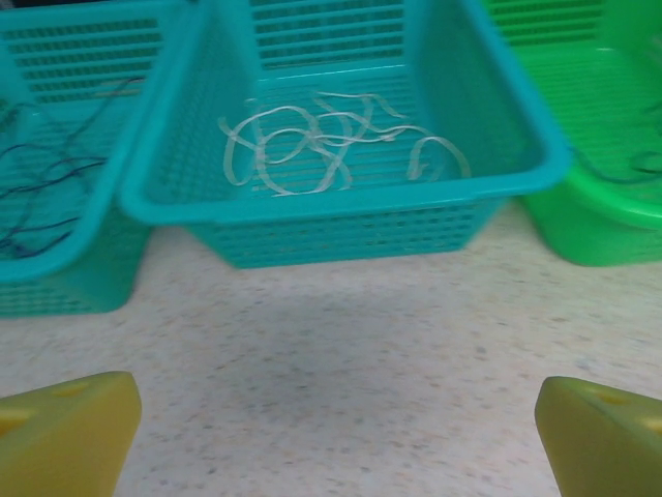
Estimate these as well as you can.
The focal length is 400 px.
Input: Sighting down the gripper, is the teal basket at (432, 57) within 0.047 meters of that line? Write 1 for yes and 0 for no.
Output: 0
